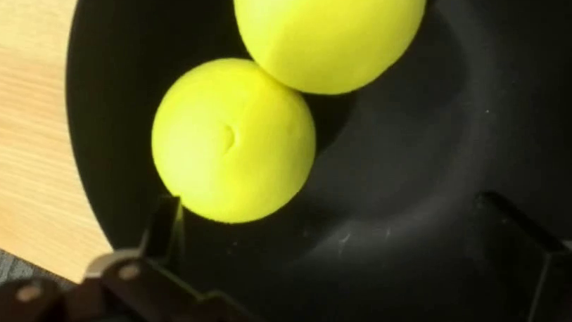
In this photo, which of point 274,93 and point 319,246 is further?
point 319,246

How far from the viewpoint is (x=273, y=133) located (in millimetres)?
173

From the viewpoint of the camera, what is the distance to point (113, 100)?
0.20 meters

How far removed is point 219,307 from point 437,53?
147mm

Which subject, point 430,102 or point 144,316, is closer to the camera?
point 144,316

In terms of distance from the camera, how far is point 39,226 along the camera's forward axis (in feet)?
1.00

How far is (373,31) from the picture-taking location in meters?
0.16

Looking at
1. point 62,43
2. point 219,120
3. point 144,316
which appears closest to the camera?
point 144,316

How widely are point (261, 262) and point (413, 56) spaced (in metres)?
0.10

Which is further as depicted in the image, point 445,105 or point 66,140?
point 66,140

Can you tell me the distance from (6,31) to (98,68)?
0.13 metres

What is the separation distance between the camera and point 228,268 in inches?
8.58

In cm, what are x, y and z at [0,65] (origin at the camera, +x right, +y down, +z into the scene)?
(-16.3, -5.5, 28.9)

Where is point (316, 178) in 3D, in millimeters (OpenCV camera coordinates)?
(13, 8, 229)

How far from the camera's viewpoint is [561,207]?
0.18 metres

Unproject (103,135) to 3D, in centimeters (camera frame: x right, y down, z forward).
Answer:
(-7.2, -1.0, 20.0)

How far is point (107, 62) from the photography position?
19.7 cm

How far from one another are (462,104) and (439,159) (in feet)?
0.07

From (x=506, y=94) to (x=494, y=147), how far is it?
0.02 meters

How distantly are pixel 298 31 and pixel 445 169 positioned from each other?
0.290 feet

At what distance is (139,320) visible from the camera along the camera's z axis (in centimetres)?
9.8

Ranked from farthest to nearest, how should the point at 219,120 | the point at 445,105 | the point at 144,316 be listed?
the point at 445,105 > the point at 219,120 > the point at 144,316

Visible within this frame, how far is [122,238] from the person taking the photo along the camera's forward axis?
0.20 m
